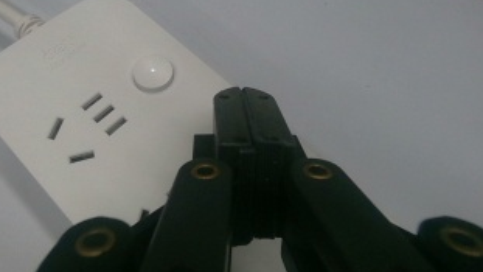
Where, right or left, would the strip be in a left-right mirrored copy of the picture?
right
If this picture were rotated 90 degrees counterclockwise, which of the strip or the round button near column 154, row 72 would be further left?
the round button
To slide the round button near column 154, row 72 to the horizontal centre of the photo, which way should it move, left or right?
right
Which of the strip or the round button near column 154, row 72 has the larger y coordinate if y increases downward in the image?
the strip
